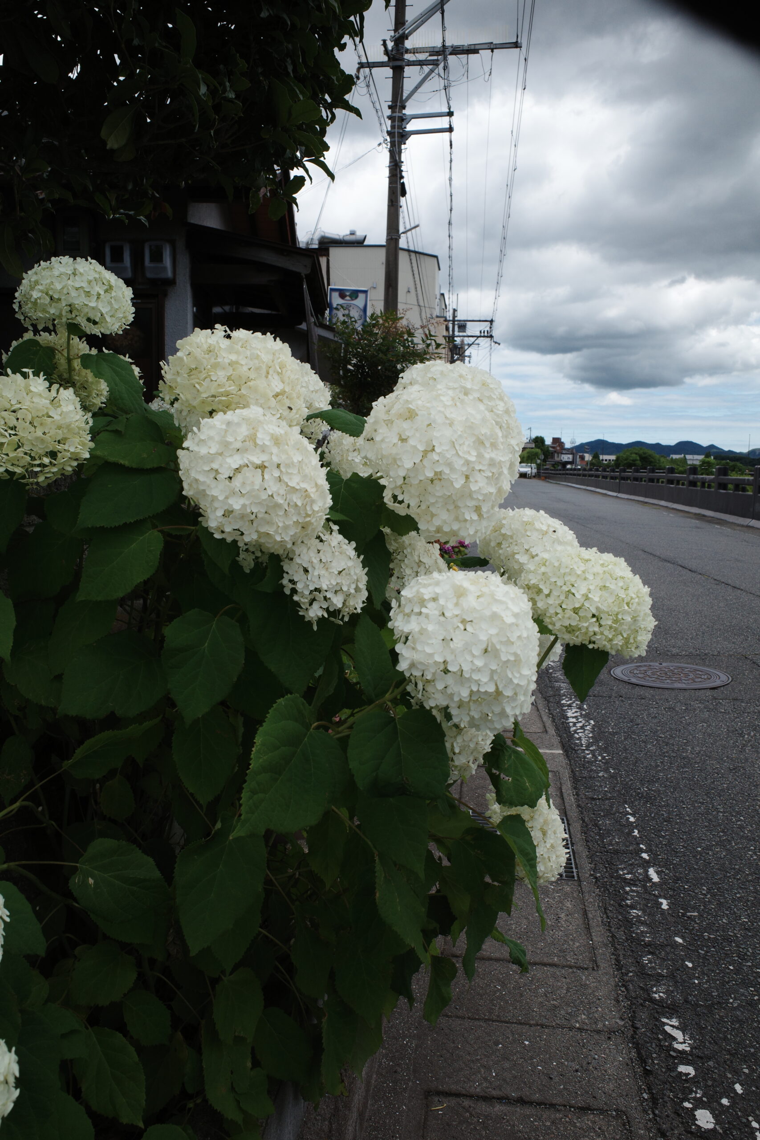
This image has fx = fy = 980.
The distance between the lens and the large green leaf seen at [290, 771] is 105 cm.
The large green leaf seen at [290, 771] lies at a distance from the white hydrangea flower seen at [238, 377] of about 46 cm.
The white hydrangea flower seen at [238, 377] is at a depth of 116 cm.
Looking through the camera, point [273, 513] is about 106 cm away.
